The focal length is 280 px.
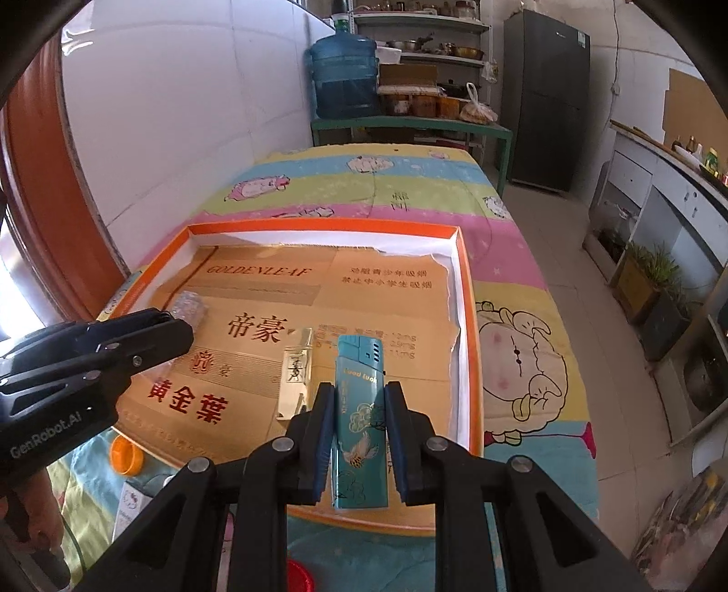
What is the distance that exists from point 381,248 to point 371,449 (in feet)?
0.635

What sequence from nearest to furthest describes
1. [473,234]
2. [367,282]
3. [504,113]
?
[367,282] < [473,234] < [504,113]

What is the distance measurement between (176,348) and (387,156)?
524mm

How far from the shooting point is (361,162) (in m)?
0.470

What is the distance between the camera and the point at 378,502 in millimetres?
95

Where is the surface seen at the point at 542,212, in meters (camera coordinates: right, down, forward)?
(1.174, -0.685, 1.435)

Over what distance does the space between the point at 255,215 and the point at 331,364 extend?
26.7cm

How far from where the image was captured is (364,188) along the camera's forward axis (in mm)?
374

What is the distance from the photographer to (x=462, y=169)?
441 millimetres

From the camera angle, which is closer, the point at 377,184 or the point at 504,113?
the point at 377,184

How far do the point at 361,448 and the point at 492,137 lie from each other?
2467 millimetres

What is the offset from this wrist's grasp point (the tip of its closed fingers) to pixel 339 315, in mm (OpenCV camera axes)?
(-17, -39, 74)

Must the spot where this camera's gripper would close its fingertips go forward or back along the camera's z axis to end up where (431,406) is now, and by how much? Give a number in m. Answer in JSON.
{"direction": "forward", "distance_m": 0.025}

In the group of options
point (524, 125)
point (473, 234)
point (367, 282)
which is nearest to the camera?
point (367, 282)

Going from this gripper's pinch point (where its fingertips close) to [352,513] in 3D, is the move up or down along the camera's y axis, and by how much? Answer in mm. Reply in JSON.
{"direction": "down", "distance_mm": 62}

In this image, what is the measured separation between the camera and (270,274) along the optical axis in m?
0.243

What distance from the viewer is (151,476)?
0.404ft

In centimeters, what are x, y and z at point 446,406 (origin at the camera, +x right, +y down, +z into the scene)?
(5.0, 5.2, 15.4)

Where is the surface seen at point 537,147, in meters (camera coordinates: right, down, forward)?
(1.294, -1.259, 1.459)

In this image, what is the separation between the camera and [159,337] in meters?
0.109

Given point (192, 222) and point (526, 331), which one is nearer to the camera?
point (526, 331)

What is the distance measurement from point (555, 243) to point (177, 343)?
5.317 feet

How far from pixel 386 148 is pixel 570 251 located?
3.979ft

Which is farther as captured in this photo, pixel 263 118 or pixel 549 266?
pixel 549 266

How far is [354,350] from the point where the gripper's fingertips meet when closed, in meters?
0.022

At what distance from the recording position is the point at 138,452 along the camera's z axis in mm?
127

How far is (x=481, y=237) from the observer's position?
277 mm
